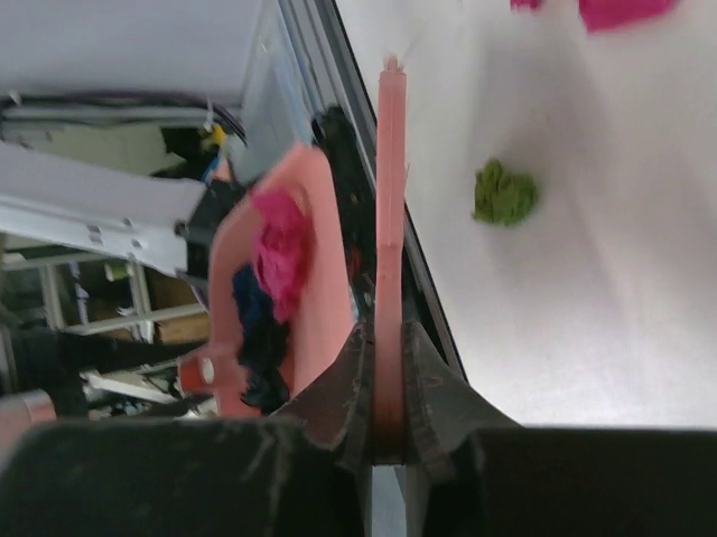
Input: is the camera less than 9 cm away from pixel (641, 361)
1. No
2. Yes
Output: 1. No
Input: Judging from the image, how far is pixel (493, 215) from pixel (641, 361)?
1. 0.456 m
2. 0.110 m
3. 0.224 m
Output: 2. 0.110 m
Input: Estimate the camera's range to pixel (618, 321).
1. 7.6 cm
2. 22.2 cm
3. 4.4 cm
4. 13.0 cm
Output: 2. 22.2 cm
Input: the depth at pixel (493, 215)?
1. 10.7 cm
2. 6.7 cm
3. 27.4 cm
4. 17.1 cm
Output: 3. 27.4 cm
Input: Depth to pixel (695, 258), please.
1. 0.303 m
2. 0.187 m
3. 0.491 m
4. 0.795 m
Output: 2. 0.187 m
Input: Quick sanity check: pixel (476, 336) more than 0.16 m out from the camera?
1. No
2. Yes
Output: 2. Yes
